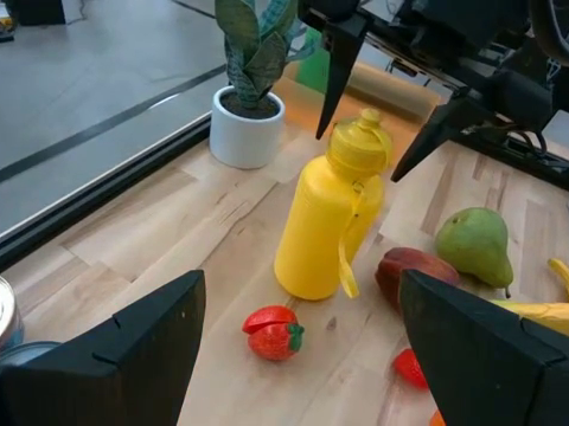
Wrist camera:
wrist camera: gripper needs up or down to point at the strawberry located at <407, 368>? down
Which way is the bottle located at <336, 206> from the fingertips, left or right, and how far (millimetres)? right: 40
What side-to-side motion aligns the claw with the strawberry located at <407, 368> (millimetres)? right: 109
